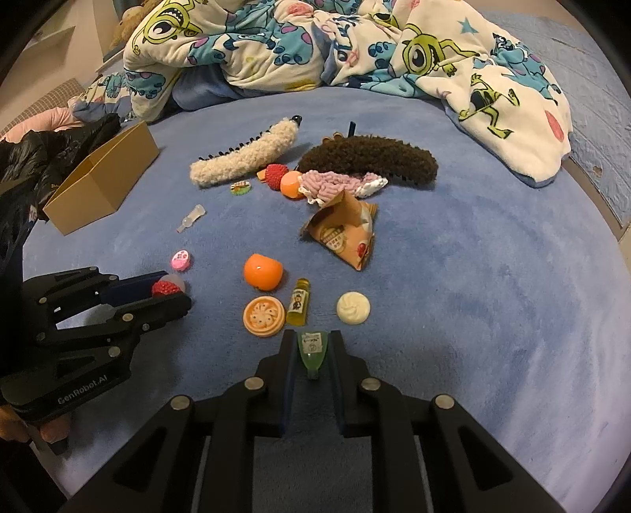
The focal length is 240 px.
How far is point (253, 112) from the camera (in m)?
0.388
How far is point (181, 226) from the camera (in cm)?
20.1
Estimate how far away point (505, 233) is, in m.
0.152
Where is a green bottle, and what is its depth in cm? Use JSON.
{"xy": [312, 351], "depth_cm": 11.9}
